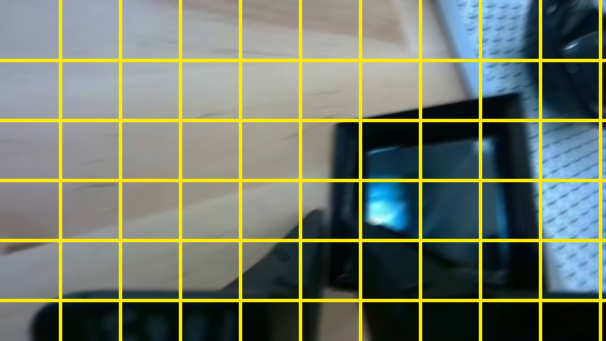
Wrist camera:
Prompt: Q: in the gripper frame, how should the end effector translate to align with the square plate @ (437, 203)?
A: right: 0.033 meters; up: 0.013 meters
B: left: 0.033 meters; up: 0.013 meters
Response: A: right: 0.033 meters; up: 0.013 meters

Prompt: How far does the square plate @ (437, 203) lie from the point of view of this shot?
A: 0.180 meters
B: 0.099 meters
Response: B: 0.099 meters

